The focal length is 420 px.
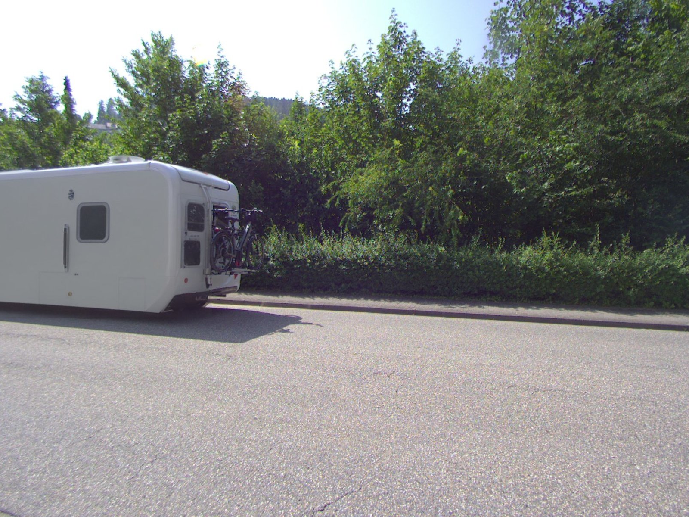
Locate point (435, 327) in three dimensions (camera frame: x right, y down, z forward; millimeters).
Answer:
(1492, 1088, 7044)

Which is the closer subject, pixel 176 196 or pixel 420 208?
pixel 176 196

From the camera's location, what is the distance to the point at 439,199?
35.9 ft

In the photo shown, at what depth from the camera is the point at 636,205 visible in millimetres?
10392

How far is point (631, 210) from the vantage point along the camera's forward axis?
11.4 m

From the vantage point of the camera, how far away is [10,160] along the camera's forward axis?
52.9 feet

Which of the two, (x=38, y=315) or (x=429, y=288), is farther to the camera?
(x=429, y=288)

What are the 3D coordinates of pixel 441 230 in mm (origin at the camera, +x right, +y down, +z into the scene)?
(2373, -665, 10459)

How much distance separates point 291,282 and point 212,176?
459 cm

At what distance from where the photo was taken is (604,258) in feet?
29.6

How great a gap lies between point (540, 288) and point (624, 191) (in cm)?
425

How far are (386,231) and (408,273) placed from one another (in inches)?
92.6

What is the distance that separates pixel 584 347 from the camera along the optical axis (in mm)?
5888

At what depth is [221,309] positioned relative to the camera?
8554mm

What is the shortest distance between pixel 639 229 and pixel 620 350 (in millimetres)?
6271

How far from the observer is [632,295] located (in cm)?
895

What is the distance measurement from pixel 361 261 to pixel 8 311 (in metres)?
7.41

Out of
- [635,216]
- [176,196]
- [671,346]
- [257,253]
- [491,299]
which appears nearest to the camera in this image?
[671,346]

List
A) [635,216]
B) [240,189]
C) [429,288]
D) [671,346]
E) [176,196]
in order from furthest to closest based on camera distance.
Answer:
[635,216] → [429,288] → [240,189] → [176,196] → [671,346]

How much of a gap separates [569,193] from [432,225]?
350 cm

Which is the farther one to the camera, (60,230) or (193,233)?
(60,230)

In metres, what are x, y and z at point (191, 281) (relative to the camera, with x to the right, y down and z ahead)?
(-2.57, 0.37, 7.04)

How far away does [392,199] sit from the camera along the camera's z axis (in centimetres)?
1178
